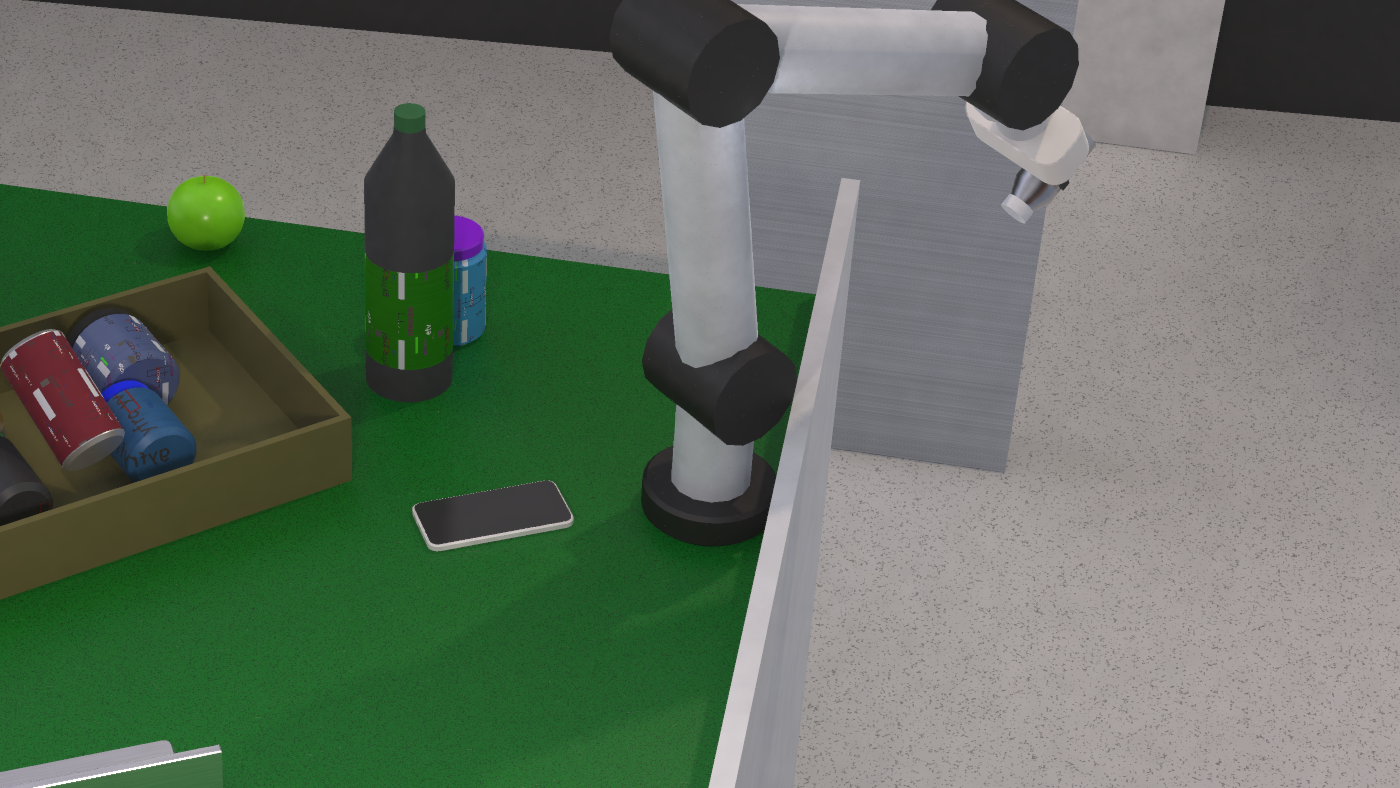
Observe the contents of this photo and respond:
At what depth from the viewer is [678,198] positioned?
2464 millimetres

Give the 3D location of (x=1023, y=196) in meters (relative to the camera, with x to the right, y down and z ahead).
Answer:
(0.319, -0.195, 2.785)

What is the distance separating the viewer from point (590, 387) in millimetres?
2877

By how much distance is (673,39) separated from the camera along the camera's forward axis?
2.347 meters

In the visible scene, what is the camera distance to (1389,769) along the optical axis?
12.100ft

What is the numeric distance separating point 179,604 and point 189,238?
57.2 cm

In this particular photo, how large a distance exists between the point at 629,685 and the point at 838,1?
4.912 ft

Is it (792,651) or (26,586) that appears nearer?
(26,586)

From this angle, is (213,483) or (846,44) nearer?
(846,44)

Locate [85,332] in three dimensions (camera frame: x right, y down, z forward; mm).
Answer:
(-602, -60, 2767)

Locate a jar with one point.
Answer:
(148, 432)

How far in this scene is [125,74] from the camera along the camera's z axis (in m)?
4.960

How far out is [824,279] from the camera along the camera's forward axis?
2.808m

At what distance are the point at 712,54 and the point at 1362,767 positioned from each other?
1.776 meters

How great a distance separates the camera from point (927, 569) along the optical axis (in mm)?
3968

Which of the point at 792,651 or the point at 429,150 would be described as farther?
the point at 792,651

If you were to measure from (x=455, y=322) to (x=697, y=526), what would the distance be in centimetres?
39.6

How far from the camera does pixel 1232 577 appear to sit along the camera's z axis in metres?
3.996
